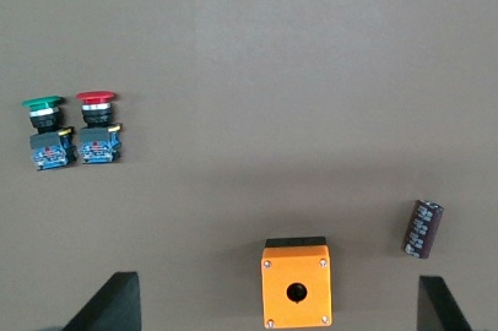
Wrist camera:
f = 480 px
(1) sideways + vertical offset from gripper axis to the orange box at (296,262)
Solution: It's 6 mm left and 135 mm down in the gripper's frame.
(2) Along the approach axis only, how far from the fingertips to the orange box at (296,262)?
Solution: 323 mm ahead.
